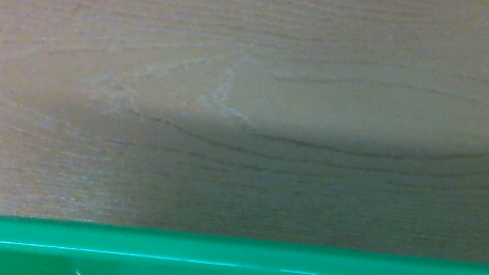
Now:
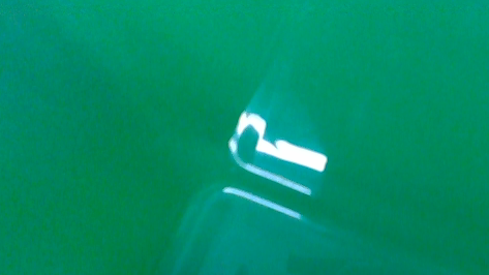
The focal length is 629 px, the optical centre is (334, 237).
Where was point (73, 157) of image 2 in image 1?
out of view
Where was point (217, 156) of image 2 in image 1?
out of view
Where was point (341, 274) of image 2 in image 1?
out of view
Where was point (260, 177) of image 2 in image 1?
out of view
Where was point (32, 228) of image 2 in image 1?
out of view
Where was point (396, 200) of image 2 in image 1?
out of view
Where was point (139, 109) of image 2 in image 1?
out of view
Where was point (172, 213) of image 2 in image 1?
out of view
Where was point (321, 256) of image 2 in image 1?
out of view
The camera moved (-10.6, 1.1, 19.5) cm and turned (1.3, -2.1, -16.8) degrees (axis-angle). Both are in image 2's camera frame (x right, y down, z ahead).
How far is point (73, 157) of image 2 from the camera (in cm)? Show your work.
Same point in image 1: out of view, so can't triangulate
Estimated depth: about 12.1 cm
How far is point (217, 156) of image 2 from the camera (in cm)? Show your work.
Same point in image 1: out of view, so can't triangulate
Estimated depth: about 16.7 cm
